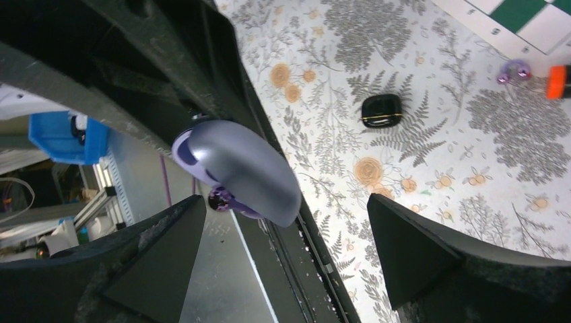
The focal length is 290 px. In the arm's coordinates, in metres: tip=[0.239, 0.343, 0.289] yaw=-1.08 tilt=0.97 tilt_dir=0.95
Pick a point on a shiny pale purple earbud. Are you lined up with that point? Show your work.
Shiny pale purple earbud: at (522, 66)
Going straight down, the gripper lands at: (286, 200)
Error right in the image ≈ 0.123 m
Error up in the image ≈ 0.118 m
Image right, in the arm's axes = (cos(yaw), sin(yaw)) = (cos(-1.08), sin(-1.08)) = (0.471, -0.882)
Image up, in the arm's axes = (-sin(yaw), cos(yaw)) = (0.882, 0.471)
Move = error right × image right + error up × image up = 0.123 × (0.471, -0.882) + 0.118 × (0.882, 0.471) = (0.162, -0.053) m
New position = tip + move = (0.239, 0.343) + (0.162, -0.053) = (0.401, 0.290) m
Length of the move = √(0.162² + (-0.053)²) = 0.170 m
Lined up (within 0.02 m)? 0.170 ≥ 0.02, so no
